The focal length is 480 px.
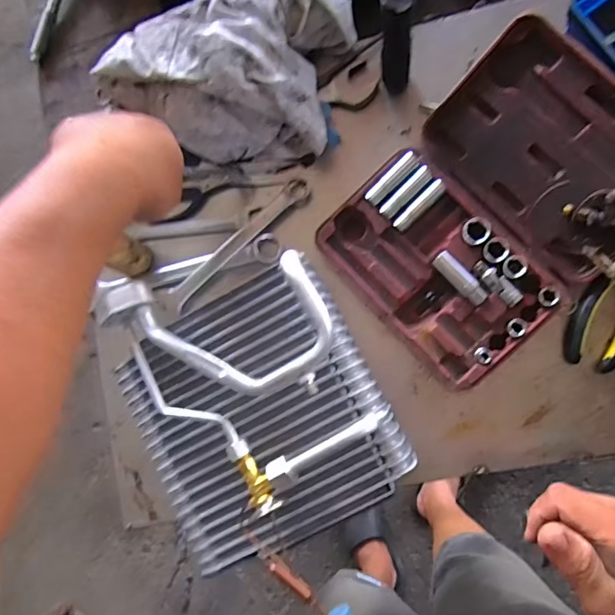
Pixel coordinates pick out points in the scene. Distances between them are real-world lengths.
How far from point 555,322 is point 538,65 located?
0.837ft

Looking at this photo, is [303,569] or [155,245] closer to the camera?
[155,245]

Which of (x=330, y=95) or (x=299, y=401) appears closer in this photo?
(x=299, y=401)

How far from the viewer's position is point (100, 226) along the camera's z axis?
317 millimetres

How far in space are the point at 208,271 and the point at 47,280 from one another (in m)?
0.279

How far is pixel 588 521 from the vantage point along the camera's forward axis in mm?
311

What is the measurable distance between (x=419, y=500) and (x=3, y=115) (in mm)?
1729

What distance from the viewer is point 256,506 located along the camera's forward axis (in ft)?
1.344

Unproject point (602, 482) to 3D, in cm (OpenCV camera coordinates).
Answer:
(73.5, 43.5, 115.5)

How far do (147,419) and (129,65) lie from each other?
0.347 metres

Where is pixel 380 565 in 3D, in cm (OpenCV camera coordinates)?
(17.7, 62.7, 112.4)

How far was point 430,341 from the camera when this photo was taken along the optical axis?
0.499m

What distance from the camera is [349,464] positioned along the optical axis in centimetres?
43.4

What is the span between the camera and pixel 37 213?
280 millimetres

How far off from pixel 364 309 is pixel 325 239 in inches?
3.44

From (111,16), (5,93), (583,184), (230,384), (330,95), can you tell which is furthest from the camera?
(5,93)

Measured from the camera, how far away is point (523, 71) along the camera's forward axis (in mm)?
490

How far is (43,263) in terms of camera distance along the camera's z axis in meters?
0.275

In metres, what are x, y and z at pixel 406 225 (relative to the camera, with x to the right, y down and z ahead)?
(0.105, -0.085, 0.513)

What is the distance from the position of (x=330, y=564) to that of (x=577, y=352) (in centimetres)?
103.1

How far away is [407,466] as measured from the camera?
437mm

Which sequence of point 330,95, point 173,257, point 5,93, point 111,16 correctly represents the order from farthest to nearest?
point 5,93 > point 111,16 > point 173,257 > point 330,95

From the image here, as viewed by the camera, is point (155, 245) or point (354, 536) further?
point (354, 536)
